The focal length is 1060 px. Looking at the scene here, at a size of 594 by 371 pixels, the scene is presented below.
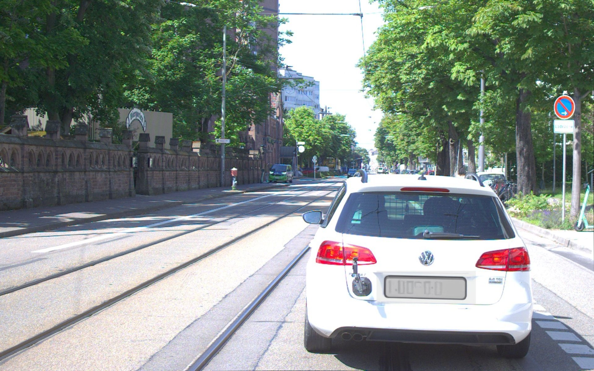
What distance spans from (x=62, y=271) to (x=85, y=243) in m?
5.43

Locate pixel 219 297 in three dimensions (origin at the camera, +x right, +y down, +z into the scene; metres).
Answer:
(-0.86, 1.32, 12.20)

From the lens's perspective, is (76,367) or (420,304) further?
(76,367)

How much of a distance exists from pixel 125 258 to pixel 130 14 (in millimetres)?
28538

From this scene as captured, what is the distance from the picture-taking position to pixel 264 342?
924 cm

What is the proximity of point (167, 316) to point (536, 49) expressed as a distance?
2126 centimetres

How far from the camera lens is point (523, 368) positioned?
24.8 feet

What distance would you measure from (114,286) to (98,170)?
27.2m

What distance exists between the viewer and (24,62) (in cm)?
4411

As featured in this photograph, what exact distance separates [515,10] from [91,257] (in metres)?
14.6

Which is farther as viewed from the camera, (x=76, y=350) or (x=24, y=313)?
(x=24, y=313)

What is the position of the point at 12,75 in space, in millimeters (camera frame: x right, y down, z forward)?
(-10356, -3859, 38836)

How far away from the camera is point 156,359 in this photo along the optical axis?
830 cm

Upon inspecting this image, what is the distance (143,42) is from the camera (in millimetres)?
44397

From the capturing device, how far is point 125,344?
29.6 feet

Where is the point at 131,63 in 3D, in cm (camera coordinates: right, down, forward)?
(-820, -592, 5335)

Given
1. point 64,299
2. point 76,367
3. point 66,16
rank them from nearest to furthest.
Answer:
1. point 76,367
2. point 64,299
3. point 66,16

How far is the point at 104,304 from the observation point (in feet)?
37.9

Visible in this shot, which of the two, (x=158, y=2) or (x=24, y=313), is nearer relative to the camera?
(x=24, y=313)

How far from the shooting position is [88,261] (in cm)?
1663

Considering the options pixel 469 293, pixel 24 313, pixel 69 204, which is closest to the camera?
pixel 469 293

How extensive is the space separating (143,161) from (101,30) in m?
6.13

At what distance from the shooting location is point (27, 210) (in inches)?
1228
